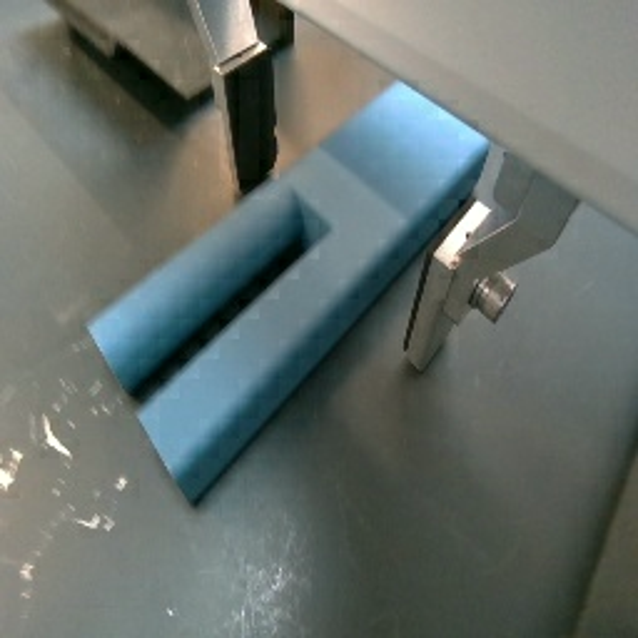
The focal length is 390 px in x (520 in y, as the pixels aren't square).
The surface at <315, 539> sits 108 millimeters from the camera.
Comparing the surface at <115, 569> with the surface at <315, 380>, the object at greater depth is the surface at <315, 380>.
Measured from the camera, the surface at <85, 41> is 225 millimeters away.
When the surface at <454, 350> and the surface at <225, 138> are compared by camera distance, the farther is the surface at <225, 138>.
